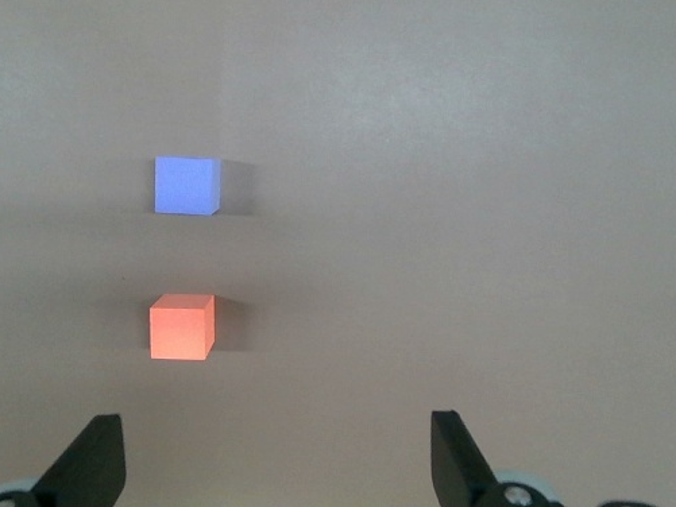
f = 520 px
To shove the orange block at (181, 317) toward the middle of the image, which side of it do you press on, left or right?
left
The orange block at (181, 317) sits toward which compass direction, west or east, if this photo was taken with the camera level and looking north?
west
